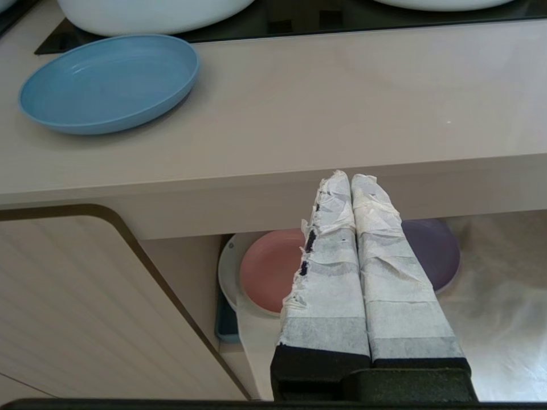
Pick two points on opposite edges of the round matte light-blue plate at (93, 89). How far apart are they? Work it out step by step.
True size: about 18.8 cm
Endpoints: (21, 109), (199, 62)
Size in pixels = sqrt((199 - 21)^2 + (109 - 62)^2) = 184 px
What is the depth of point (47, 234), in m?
0.376
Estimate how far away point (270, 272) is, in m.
0.740
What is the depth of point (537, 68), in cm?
43.8
